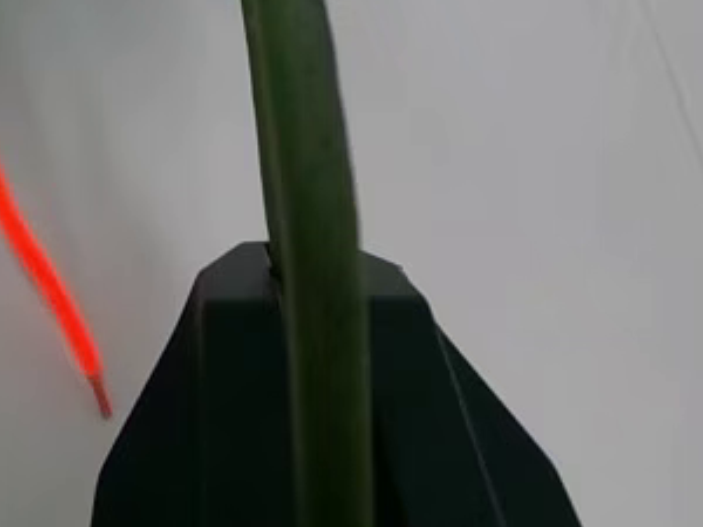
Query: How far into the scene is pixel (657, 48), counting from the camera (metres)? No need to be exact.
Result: 0.30 m
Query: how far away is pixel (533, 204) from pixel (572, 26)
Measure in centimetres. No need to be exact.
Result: 6 cm
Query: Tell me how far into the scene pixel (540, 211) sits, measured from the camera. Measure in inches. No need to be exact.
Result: 10 in
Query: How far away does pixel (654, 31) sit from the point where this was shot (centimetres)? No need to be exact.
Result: 30 cm
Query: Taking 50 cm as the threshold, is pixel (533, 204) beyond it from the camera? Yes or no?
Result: No
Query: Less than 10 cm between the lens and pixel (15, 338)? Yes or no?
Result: No
